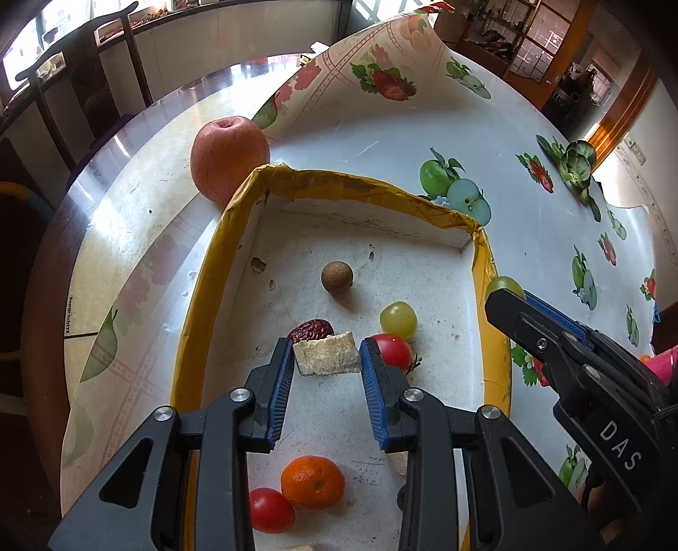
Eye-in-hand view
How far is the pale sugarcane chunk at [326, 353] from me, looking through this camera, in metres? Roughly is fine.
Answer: 0.11
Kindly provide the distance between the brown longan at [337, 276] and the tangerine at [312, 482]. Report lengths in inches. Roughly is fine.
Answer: 5
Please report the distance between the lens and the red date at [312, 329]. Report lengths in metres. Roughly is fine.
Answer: 0.15
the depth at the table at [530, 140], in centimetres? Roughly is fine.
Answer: 29
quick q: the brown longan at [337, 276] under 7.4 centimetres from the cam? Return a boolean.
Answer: false
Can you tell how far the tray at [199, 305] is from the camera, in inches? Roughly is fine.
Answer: 5
